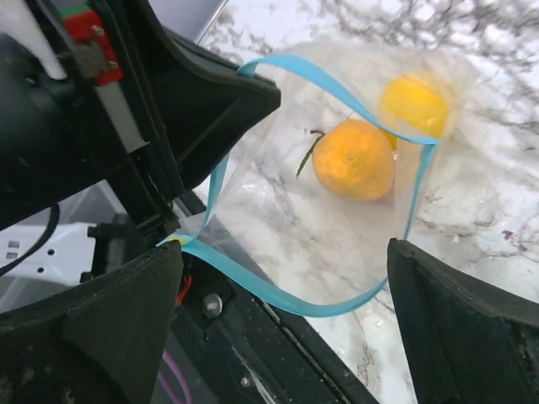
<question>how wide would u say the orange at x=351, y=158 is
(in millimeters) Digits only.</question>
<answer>75</answer>
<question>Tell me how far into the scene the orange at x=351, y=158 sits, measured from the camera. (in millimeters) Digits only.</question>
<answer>318</answer>
